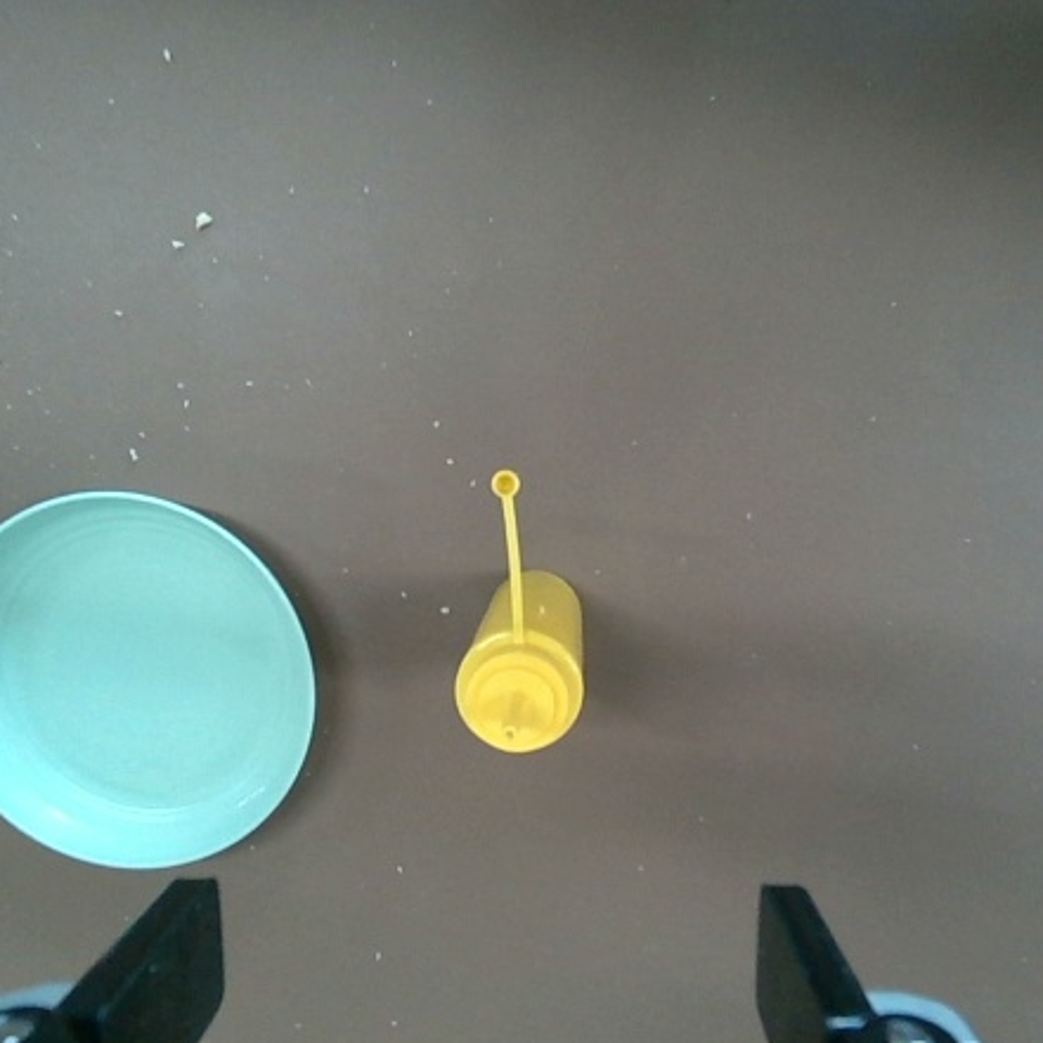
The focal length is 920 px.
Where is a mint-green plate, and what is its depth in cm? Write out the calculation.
Pixel: (124, 684)
Edges: (122, 493), (122, 866)
Apparent size = 866 - 493 = 373 px
Actual size ≈ 19.8 cm
Distance from the camera = focal length × actual size / apparent size = 920 × 19.8 / 373 = 48.8 cm
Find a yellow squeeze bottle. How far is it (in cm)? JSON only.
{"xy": [519, 687], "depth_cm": 33.3}
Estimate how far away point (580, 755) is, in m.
0.492
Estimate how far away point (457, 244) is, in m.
0.451
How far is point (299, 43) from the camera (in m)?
0.438
